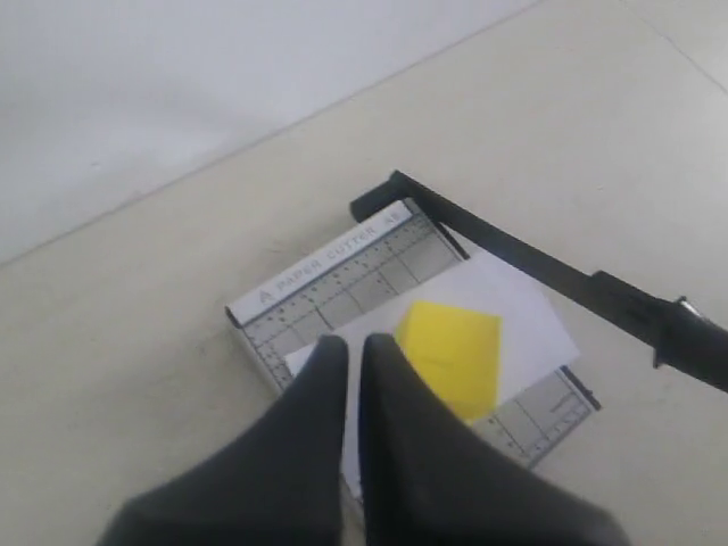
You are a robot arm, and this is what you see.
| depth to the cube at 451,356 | 332 millimeters |
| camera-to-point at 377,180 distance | 510 millimeters |
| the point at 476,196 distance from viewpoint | 514 millimeters |
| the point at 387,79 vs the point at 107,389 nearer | The point at 107,389 |
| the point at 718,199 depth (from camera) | 536 millimeters |
